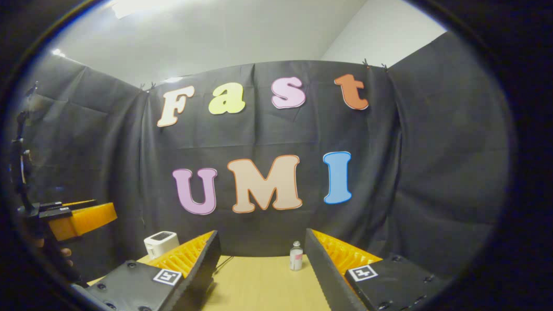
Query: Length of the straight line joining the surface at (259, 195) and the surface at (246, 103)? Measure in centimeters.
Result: 58.2
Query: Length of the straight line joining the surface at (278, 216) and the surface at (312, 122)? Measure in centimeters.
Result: 60.3
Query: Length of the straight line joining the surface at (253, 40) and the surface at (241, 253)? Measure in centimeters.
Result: 222.4
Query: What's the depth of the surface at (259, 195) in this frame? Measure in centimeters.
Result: 83.7
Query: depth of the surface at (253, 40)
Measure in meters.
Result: 1.450
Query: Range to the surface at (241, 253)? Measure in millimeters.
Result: 804
